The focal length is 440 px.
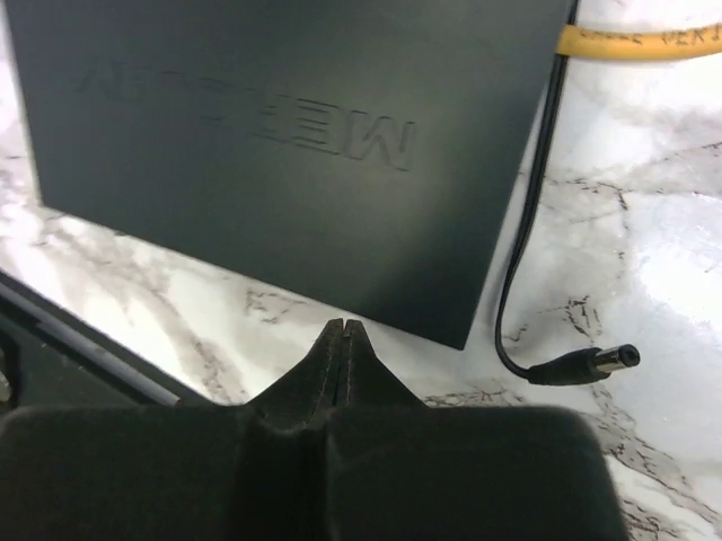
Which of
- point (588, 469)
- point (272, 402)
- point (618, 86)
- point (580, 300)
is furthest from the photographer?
point (580, 300)

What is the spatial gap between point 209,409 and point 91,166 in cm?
12.9

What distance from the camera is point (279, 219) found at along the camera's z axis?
0.115 meters

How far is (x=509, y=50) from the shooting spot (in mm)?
82

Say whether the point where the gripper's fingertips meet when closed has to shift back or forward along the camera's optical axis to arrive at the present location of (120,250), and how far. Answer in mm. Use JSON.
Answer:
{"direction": "forward", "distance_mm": 56}

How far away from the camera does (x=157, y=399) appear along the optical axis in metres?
0.242

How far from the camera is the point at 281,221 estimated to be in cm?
11.4

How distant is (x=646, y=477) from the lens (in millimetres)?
142

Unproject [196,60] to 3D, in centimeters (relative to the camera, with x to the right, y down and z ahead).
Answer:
(-4.0, -5.1, 10.5)

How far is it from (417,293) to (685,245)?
0.235 ft

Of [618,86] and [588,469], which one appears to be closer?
[588,469]

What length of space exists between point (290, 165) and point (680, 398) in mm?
130

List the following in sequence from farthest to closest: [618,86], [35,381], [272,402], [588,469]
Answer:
[35,381], [618,86], [272,402], [588,469]

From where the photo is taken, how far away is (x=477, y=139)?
90mm

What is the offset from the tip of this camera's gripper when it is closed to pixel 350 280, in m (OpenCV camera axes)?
(0.002, -0.018, -0.034)

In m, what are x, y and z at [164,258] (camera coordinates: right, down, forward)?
(-0.088, -0.006, 0.195)

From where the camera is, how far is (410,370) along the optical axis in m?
0.164

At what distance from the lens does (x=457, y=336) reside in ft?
0.374

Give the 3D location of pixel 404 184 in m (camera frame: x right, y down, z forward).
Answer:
(0.009, -0.020, 0.099)

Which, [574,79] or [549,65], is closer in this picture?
[549,65]

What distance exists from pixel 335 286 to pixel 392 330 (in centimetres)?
4.9

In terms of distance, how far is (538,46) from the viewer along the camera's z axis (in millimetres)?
81

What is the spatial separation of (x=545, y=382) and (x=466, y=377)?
31mm

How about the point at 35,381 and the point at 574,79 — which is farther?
the point at 35,381

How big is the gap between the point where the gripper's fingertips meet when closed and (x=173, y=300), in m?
0.098

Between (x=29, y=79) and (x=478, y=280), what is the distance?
13.9 cm

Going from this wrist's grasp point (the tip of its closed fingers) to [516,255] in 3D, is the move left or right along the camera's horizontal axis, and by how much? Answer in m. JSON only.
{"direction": "right", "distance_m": 0.052}
